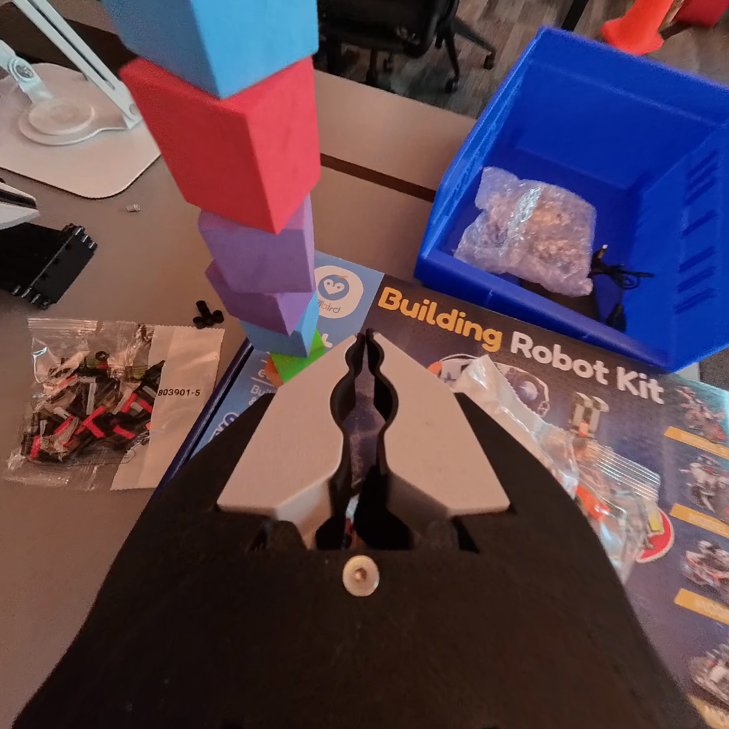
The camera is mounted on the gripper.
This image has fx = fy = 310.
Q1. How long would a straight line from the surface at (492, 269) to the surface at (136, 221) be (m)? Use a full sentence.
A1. The surface at (492, 269) and the surface at (136, 221) are 0.346m apart.

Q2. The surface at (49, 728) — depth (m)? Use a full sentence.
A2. Relative to the camera, the surface at (49, 728) sits at a depth of 0.038m.

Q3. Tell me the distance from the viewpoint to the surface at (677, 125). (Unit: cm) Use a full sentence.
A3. The camera is separated from the surface at (677, 125) by 31.5cm.

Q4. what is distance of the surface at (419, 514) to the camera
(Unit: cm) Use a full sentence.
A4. The range from the camera to the surface at (419, 514) is 6.9cm.

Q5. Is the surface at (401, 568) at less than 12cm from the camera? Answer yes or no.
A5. Yes

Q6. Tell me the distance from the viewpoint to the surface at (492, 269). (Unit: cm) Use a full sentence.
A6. The distance between the lens and the surface at (492, 269) is 28.3cm.

